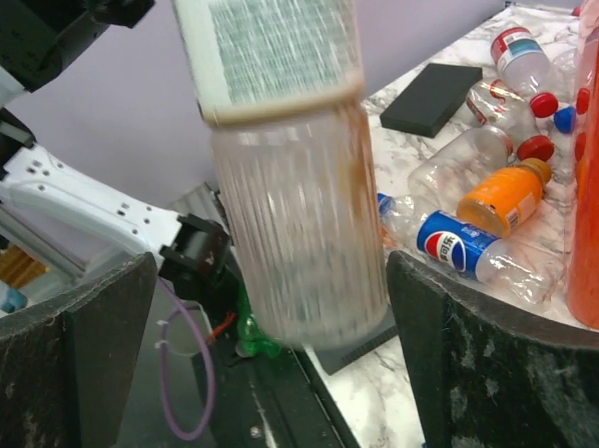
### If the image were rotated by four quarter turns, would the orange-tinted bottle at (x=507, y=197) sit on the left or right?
right

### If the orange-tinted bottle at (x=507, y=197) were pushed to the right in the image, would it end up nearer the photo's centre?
no

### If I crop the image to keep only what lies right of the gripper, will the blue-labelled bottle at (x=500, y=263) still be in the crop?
yes

